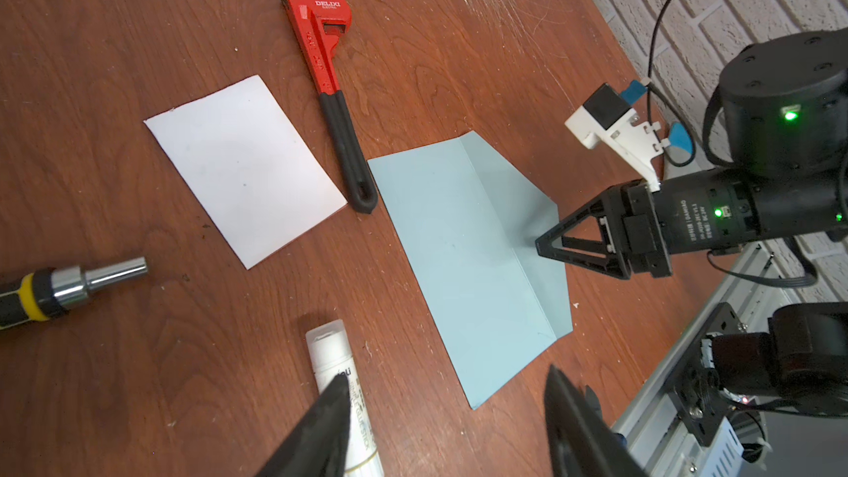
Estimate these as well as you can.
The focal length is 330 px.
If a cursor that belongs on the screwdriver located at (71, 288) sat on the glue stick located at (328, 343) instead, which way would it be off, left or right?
right
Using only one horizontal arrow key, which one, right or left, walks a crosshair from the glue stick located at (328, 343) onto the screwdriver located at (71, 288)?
left
